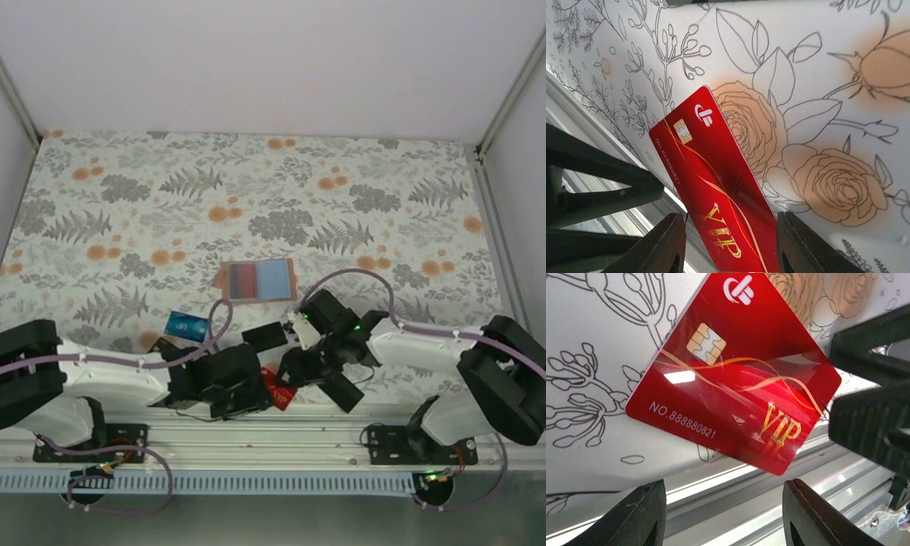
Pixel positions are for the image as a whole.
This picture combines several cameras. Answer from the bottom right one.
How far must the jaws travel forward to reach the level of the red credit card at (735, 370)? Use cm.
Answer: 1.0 centimeters.
